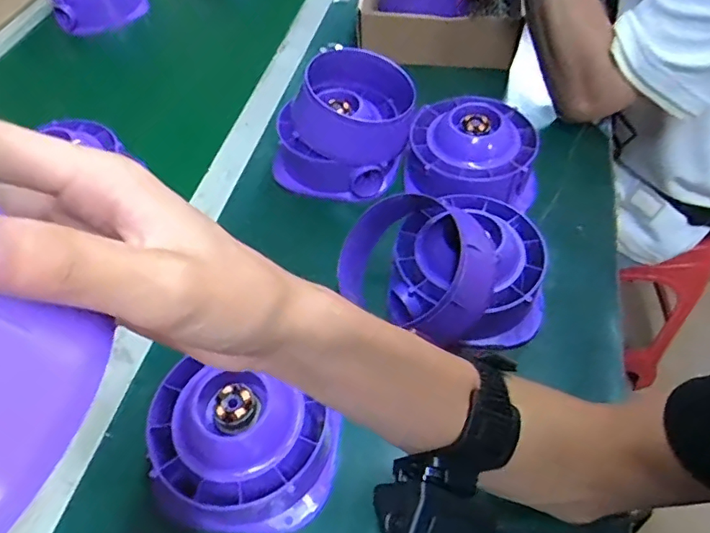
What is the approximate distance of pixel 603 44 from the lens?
0.515 metres

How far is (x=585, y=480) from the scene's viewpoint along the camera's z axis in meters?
0.312

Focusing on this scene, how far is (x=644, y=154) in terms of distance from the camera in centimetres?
65.2

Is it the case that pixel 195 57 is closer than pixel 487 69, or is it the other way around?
pixel 487 69

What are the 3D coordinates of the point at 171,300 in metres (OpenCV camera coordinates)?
(-0.053, 0.010, 0.155)

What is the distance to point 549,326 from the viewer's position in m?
0.478

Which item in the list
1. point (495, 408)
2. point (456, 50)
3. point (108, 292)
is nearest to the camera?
point (108, 292)

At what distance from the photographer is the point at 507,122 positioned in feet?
1.783

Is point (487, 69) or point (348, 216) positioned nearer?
point (348, 216)

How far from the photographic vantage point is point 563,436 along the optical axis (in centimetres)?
30.7

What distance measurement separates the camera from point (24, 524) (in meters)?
0.387

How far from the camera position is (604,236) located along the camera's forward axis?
0.537 meters

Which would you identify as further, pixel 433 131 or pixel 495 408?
pixel 433 131

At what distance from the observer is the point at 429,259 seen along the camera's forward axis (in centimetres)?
44.9

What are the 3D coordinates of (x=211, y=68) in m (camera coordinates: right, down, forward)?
(-0.270, -0.373, 1.002)

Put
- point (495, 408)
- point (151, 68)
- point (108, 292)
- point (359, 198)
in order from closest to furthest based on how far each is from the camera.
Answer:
point (108, 292), point (495, 408), point (359, 198), point (151, 68)

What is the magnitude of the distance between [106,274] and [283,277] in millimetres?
75

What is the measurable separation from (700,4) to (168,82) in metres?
0.837

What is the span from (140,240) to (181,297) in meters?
0.034

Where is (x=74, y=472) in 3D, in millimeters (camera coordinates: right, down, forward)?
(-212, 156, 403)

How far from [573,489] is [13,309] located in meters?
0.310

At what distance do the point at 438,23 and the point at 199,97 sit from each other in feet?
1.841

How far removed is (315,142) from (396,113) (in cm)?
10.5
